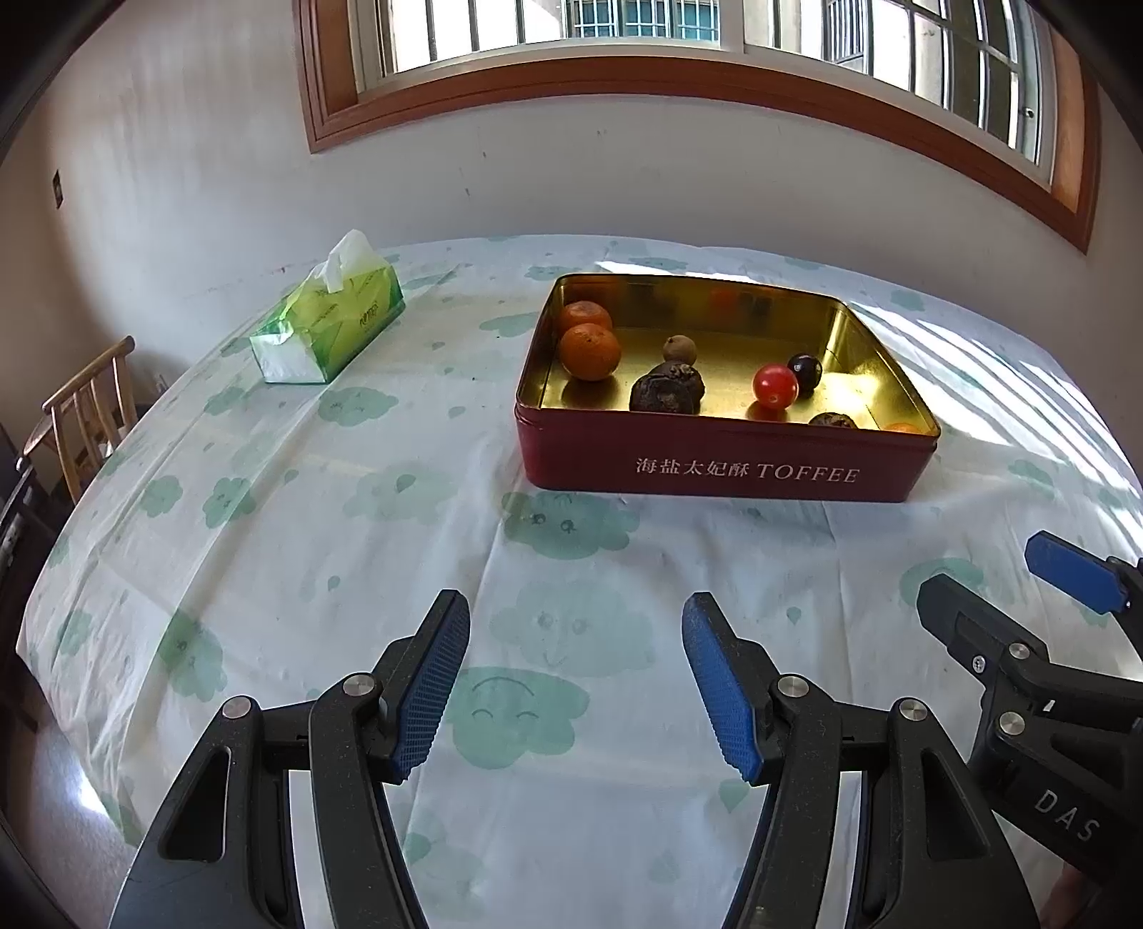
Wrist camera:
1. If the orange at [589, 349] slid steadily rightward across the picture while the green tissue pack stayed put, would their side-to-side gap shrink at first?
no
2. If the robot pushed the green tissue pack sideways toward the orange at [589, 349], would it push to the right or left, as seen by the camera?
right
